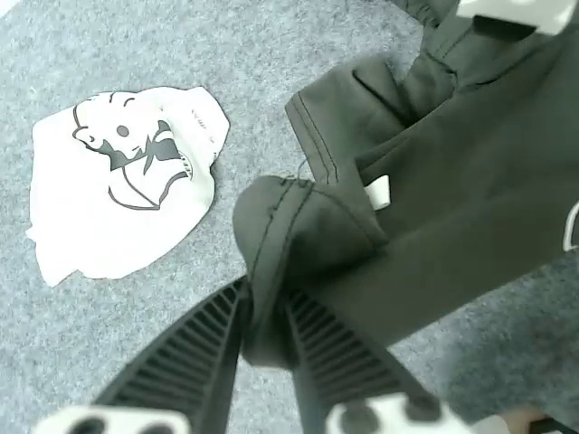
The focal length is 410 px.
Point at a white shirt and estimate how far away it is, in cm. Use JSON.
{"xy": [118, 200], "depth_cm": 32.3}
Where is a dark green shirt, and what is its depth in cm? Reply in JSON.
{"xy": [452, 181], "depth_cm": 22.9}
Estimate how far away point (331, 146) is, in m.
0.254
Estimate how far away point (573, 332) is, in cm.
22.2
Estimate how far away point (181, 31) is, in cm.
34.8
